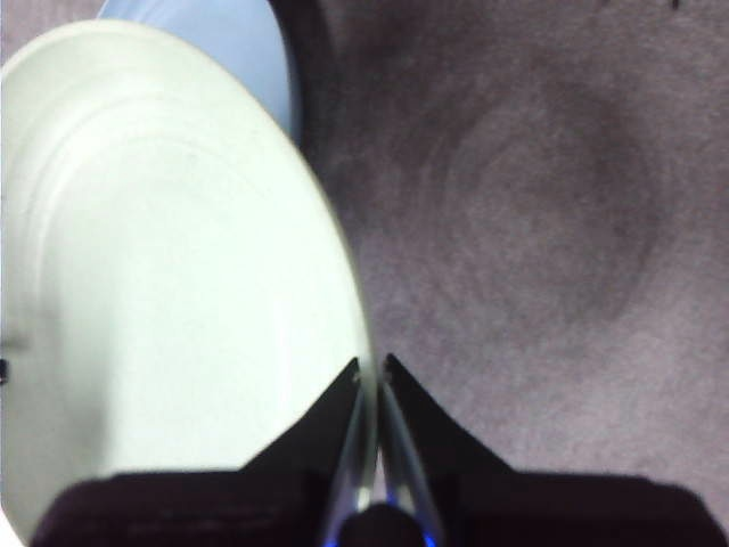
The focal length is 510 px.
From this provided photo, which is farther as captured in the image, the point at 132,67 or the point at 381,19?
the point at 381,19

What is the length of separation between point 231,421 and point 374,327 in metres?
0.111

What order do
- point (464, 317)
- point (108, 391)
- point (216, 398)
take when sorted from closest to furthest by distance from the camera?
1. point (216, 398)
2. point (108, 391)
3. point (464, 317)

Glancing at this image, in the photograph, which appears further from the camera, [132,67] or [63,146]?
[63,146]

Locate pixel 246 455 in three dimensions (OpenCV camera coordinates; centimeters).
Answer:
(-4.1, 6.0, 16.8)

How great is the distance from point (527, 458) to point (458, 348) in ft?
0.185

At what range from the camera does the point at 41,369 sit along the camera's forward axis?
20.2 centimetres

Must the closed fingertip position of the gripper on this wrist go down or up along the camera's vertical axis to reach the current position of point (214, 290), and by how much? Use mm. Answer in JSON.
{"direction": "up", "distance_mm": 20}

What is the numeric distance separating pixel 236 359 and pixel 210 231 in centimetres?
4.3

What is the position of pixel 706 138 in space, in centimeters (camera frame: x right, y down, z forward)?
(12.1, -4.8, 18.7)

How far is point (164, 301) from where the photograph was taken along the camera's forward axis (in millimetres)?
180

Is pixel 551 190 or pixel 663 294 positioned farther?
pixel 551 190

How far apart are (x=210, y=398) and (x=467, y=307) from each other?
122 mm

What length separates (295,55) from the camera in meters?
0.288

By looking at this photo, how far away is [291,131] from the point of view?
0.278 metres

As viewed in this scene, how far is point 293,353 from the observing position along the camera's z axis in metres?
0.156

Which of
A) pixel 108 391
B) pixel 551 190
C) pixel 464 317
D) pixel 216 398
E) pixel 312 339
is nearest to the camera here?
pixel 312 339

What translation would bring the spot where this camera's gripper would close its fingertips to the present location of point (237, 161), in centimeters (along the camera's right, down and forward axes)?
(-4.0, -5.9, 2.0)

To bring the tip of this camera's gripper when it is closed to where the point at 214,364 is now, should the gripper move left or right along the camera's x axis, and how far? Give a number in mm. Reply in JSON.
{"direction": "left", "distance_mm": 53}

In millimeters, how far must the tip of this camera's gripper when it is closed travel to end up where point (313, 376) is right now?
26

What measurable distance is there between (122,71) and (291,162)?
0.223 ft

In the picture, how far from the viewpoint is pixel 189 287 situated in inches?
6.85

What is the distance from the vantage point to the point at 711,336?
189mm

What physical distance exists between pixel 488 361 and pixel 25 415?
19.1cm

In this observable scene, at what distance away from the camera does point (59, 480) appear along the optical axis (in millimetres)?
191

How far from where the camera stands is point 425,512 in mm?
76

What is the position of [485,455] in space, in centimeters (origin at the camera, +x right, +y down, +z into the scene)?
(1.9, 3.1, 8.6)
